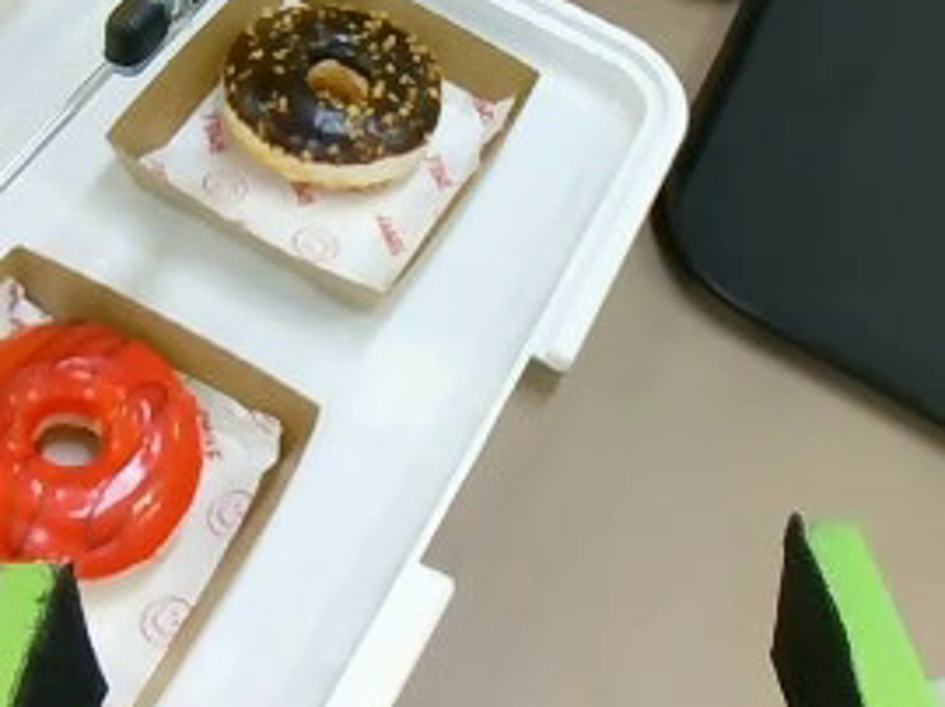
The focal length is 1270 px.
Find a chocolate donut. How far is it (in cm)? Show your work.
Position in the image: (330, 92)
Endpoints: (226, 89), (439, 104)
Apparent size = sqrt((439 - 226)^2 + (104 - 89)^2) = 214 px
True size: about 8.9 cm
Distance from the camera = focal length * true size / apparent size = 1270 * 8.9 / 214 = 52.8 cm
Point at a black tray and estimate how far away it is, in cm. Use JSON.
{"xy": [915, 180], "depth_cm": 59.0}
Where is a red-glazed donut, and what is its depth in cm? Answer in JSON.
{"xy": [106, 512], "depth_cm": 39.3}
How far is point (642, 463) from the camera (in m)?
0.476
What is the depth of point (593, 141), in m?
0.563
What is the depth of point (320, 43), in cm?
53.8
